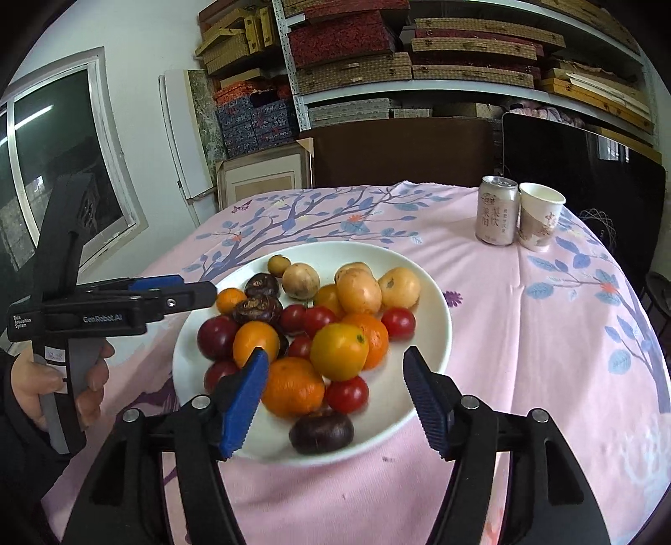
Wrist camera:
Input: dist the point at [466, 307] to the yellow-orange fruit at [339, 345]? Round it. Spell it out.
Output: Six inches.
Input: I'd like the distance from the camera to the point at [225, 418]. Round it. Spell it out.
Output: Three inches.
Input: quick q: the orange at [292, 386] under 4 inches from the cam? Return a boolean.
Output: False
Input: How distant is the point at [372, 346] from the point at [455, 231]? Round it. Spell it out.
Output: Eleven inches.
Input: Estimate how far from the lens the tomatoes at [397, 322] is. Round it. Spell it out.
Output: Eight inches.
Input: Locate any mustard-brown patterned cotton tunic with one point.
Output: Not found.
